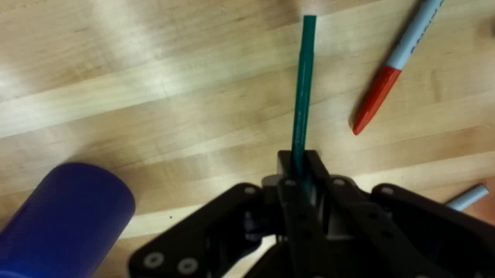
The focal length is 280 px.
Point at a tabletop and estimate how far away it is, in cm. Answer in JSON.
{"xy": [174, 88], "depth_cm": 20.3}
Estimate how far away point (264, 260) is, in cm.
8.7
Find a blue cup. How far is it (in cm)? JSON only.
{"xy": [70, 220], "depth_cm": 19.9}
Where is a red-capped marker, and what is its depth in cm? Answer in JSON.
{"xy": [377, 100], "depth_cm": 18.9}
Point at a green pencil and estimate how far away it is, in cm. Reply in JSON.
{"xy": [304, 88], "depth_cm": 15.0}
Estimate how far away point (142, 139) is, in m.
0.225
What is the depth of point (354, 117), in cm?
20.9
